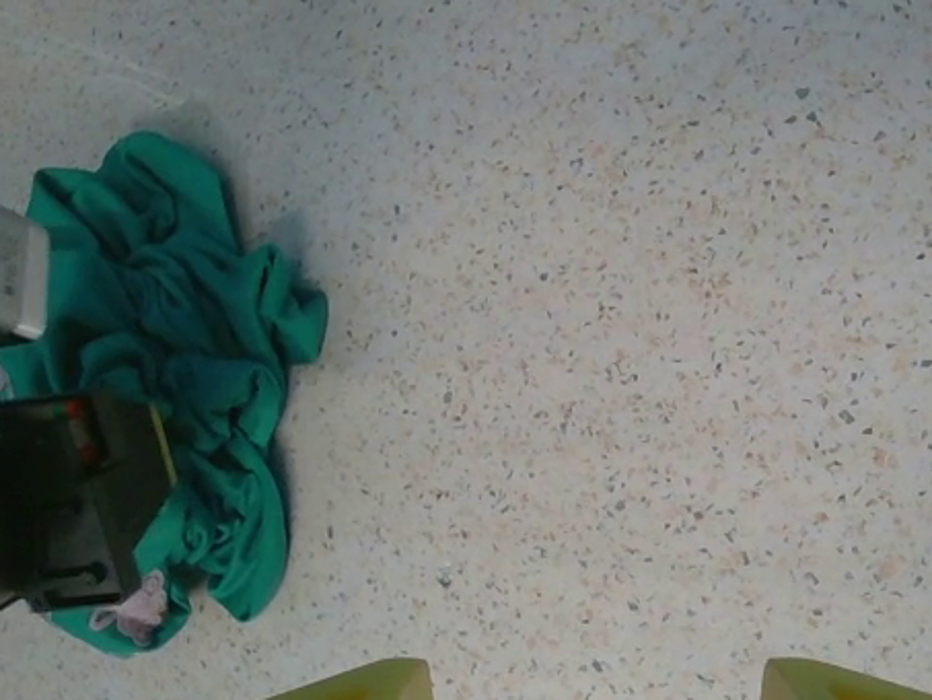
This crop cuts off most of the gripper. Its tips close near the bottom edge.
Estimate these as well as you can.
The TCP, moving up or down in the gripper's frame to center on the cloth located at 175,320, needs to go 4.5 cm down.
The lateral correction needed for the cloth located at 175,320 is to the left.
